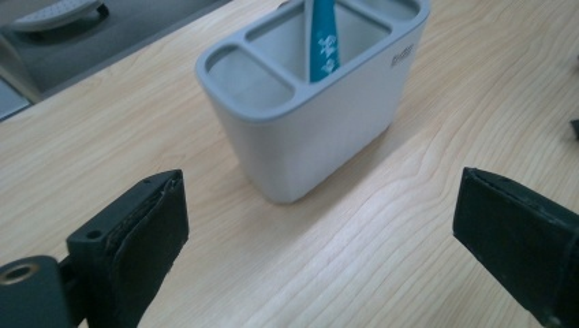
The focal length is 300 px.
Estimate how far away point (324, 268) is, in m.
0.22
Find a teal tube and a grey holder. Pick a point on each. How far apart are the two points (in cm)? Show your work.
Teal tube: at (325, 47), depth ≈ 19.0 cm
Grey holder: at (321, 129), depth ≈ 18.4 cm
Offset in the image plane ≈ 5.3 cm
Depth offset = 19.0 - 18.4 = 0.6 cm
Distance = √(offset in the image plane² + depth offset²) = √(5.3² + 0.6²) = 5.3 cm
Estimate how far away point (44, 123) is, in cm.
31.7
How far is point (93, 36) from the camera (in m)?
1.46
